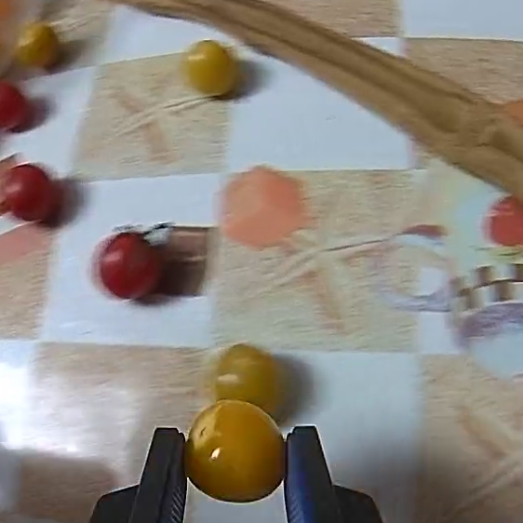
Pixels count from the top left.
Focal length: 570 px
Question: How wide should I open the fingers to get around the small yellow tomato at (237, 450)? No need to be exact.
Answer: The small yellow tomato at (237, 450): about 0.02m.

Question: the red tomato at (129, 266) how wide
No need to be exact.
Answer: Approximately 0.02m.

